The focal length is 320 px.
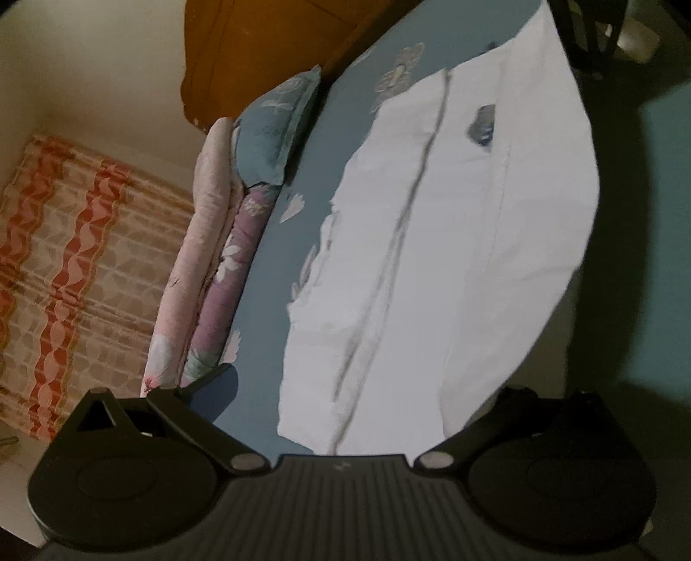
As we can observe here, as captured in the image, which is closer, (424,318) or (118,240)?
(424,318)

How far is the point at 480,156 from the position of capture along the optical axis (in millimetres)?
218

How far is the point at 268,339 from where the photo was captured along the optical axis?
51.3 cm

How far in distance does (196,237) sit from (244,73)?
628 mm

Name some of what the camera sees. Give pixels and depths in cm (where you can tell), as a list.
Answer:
- rolled purple floral quilt (233, 276): 82.9 cm
- bed (346, 143): 51.0 cm
- white garment (454, 259): 21.4 cm
- wooden headboard (259, 52): 78.8 cm
- curtain (65, 268)

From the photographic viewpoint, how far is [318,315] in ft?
1.202

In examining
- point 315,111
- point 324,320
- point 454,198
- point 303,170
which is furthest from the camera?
point 315,111

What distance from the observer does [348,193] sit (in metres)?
0.408

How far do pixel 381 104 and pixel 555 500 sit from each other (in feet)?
1.548

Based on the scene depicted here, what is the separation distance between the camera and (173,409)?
7.6 cm

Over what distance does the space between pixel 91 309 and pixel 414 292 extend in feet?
7.712

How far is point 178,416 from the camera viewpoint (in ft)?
0.238

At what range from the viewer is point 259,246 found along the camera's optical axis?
0.843m

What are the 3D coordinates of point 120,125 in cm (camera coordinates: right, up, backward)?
(-156.7, 116.7, -163.9)

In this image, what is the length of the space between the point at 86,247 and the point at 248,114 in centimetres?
179.2

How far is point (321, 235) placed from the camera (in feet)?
1.451

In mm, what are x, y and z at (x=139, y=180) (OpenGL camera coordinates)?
(-1474, 802, -1894)

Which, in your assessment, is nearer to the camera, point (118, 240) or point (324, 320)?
point (324, 320)
